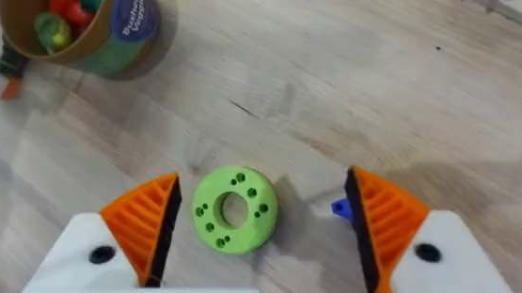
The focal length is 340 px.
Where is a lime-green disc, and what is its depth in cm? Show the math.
Position in the image: (234, 178)
Edges: (234, 166), (234, 253)
Size in pixels = 253 - 166 = 87 px
Real size: about 8.6 cm
Distance = focal length * real size / size in pixels = 340 * 8.6 / 87 = 33.6 cm
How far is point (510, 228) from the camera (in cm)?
28.7
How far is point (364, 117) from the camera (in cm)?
32.9
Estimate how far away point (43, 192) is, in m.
0.451
